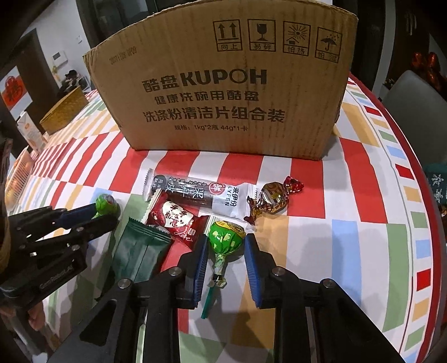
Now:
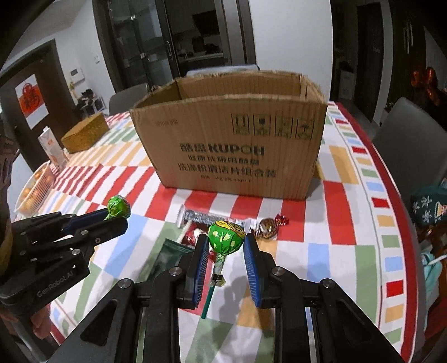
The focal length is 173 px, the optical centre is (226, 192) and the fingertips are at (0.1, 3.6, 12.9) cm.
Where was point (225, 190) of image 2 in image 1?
[209, 145]
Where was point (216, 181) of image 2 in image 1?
[196, 133]
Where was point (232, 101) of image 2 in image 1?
[214, 2]
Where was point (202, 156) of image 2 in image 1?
[174, 95]
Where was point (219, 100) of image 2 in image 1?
[194, 5]
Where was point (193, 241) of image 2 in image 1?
[162, 221]
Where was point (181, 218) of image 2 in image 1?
[149, 187]
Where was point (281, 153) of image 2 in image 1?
[292, 82]
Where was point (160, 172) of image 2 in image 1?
[125, 131]
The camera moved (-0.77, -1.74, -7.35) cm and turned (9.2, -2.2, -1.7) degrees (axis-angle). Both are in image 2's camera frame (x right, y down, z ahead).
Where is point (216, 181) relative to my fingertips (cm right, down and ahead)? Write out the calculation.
Same point in image 1: (196, 133)
Lens distortion: too large to triangulate
Depth by eye ≈ 24.5 cm
Right of the camera = (x − centre x) × depth / focal length = (216 − 226) × 24.5 / 173 = -1.4 cm
Down from the camera = (y − centre y) × depth / focal length = (181 − 192) × 24.5 / 173 = -1.6 cm
Offset = (right, down, depth) − fingertips = (-1.4, -1.6, 24.5) − (0.1, 3.6, 12.9) = (-1.5, -5.2, 11.6) cm
If I closed now, would that point be between the fingertips? no
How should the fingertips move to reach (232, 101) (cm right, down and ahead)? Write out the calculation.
Same point in image 1: (214, 2)
Lens distortion: too large to triangulate
Depth by eye ≈ 14.5 cm
Right of the camera ≈ 0.6 cm
Down from the camera ≈ -8.5 cm
Offset = (right, down, depth) − fingertips = (0.6, -8.5, 14.5) − (0.1, 3.6, 12.9) = (0.5, -12.1, 1.6) cm
If I closed now, would that point be between the fingertips? no
